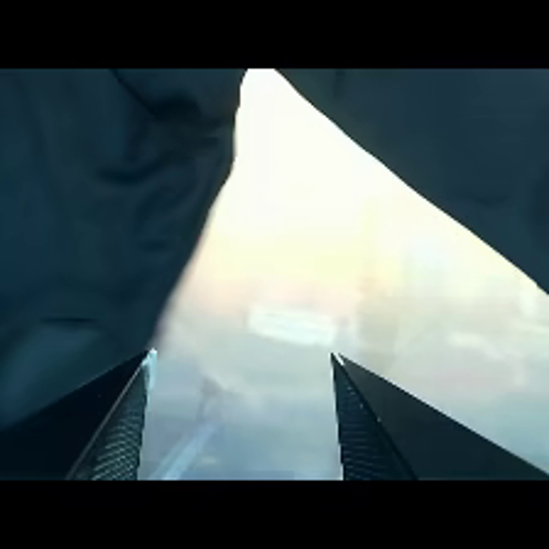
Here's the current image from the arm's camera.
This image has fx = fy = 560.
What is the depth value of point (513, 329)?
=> 40.3 centimeters, roughly.
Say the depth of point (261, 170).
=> Close to 42.6 centimeters.
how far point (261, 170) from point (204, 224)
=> It comes to 6.1 centimeters.
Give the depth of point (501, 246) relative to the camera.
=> Maybe 38.9 centimeters.
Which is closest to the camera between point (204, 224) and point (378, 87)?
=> Point (378, 87) is closest.
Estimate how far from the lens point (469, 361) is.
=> Its depth is about 41.3 centimeters.
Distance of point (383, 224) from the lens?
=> Close to 41.1 centimeters.
